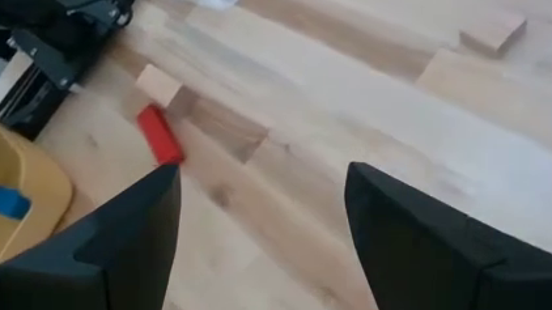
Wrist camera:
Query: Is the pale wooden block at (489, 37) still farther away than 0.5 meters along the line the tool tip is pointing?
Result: No
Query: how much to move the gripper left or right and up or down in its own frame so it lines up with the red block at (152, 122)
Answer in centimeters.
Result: 8.8 centimeters left, 11.3 centimeters down
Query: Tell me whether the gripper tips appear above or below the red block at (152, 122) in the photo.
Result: Below
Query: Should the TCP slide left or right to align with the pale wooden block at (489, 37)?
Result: Right
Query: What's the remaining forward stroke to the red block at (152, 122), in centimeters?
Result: 31.8 centimeters
